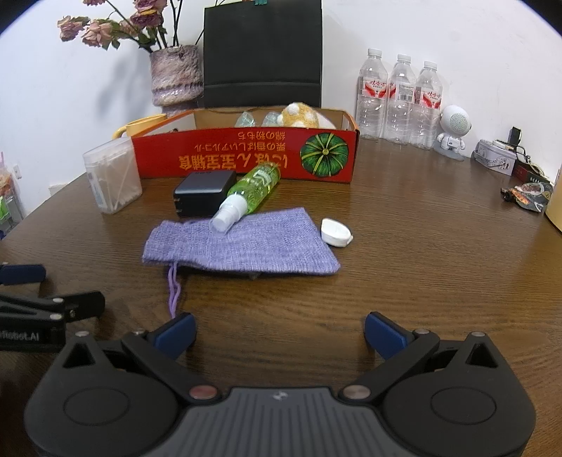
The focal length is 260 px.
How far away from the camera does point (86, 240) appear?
22.6cm

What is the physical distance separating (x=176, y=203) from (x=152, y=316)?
0.125 meters

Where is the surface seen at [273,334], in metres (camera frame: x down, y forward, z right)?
(0.048, 0.149, -0.005)

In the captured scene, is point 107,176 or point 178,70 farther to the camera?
point 178,70

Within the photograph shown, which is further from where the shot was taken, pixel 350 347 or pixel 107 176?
pixel 107 176

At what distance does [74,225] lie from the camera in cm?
25.4

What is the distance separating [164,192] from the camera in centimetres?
30.7

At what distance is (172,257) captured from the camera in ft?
0.546

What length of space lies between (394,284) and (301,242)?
80 mm

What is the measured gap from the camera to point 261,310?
0.537 ft

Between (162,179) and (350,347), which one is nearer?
(350,347)

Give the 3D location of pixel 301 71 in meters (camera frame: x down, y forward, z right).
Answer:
(-0.352, 0.419, 0.038)

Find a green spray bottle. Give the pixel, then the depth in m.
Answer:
[253,190], 0.243 m

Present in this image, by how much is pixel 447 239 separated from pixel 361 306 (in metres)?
0.140

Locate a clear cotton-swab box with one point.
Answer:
(112,176)

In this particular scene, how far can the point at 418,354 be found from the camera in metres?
0.071

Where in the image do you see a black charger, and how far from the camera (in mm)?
(202, 192), 235 mm

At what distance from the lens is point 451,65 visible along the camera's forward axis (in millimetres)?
407

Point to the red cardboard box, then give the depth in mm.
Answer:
(246,155), 312 mm

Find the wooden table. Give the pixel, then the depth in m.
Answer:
(422, 246), 0.218 m

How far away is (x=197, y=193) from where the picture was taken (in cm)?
23.5

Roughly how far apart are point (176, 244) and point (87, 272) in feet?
0.328

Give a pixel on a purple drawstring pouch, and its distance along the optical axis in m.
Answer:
(242, 246), 0.191 m
